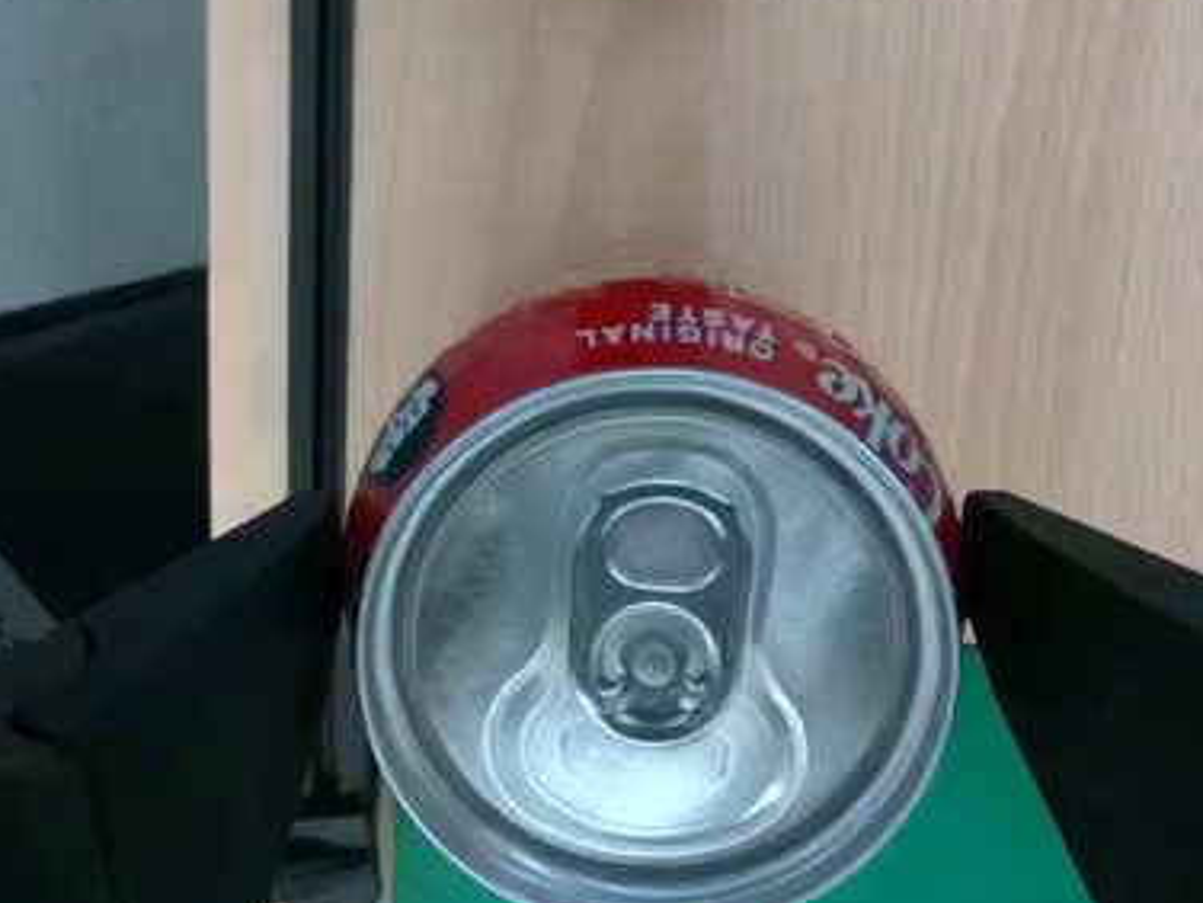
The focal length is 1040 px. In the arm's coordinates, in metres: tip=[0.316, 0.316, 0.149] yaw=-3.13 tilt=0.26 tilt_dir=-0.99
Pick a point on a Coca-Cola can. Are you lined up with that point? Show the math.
Coca-Cola can: at (654, 510)
Where the gripper would land: (656, 540)
Error right in the image ≈ 0.001 m
Error up in the image ≈ 0.008 m
Image right, in the arm's axes = (cos(yaw), sin(yaw)) = (cos(-3.13), sin(-3.13)) = (-1.000, -0.012)
Image up, in the arm's axes = (-sin(yaw), cos(yaw)) = (0.012, -1.000)
Move = error right * image right + error up * image up = 0.001 * (-1.000, -0.012) + 0.008 * (0.012, -1.000) = (-0.001, -0.008) m
New position = tip + move = (0.316, 0.316) + (-0.001, -0.008) = (0.315, 0.308) m
Length of the move = sqrt((-0.001)^2 + (-0.008)^2) = 0.008 m
Lined up (within 0.02 m)? 0.008 < 0.02, so yes
